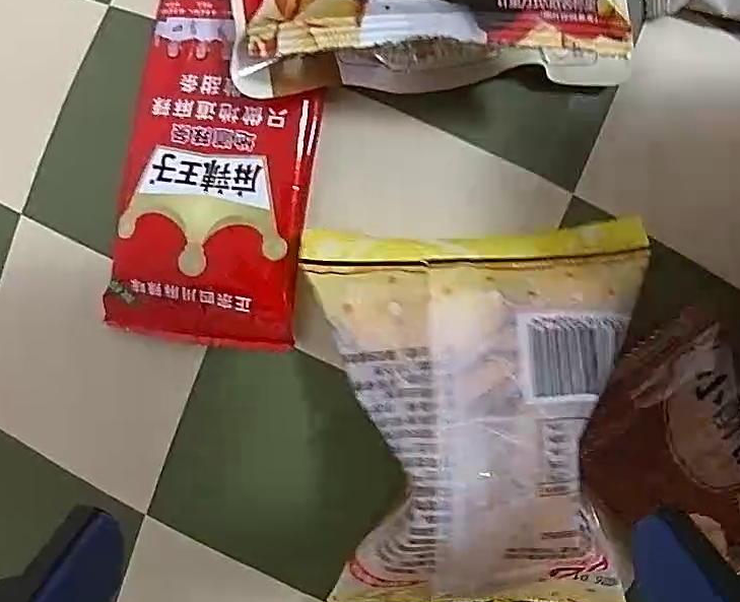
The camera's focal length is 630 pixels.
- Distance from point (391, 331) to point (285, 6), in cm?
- It comes to 8.0 cm.
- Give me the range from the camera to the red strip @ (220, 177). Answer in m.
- Looks like 0.168 m.
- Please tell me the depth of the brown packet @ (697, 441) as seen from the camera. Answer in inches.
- It's about 6.5 in away.
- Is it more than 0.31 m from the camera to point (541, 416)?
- Nope
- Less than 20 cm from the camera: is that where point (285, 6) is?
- Yep
